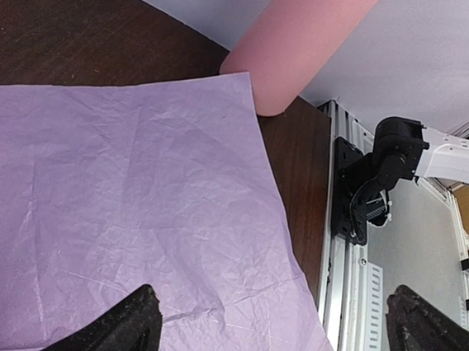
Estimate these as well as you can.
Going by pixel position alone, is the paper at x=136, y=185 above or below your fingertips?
Above
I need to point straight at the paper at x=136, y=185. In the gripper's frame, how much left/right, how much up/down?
136 millimeters left and 39 millimeters down
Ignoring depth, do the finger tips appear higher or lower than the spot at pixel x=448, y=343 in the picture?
Higher
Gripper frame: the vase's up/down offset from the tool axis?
121 millimeters up
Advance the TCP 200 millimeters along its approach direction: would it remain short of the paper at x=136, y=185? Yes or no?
No
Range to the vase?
About 279 millimeters
